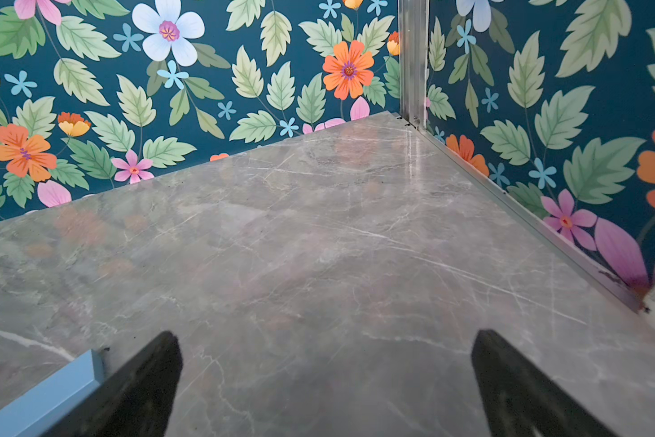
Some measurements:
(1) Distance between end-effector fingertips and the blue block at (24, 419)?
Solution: About 24.2 cm from the blue block at (24, 419).
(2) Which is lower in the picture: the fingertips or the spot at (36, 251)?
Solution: The fingertips are lower in the picture.
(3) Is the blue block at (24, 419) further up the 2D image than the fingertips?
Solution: No.
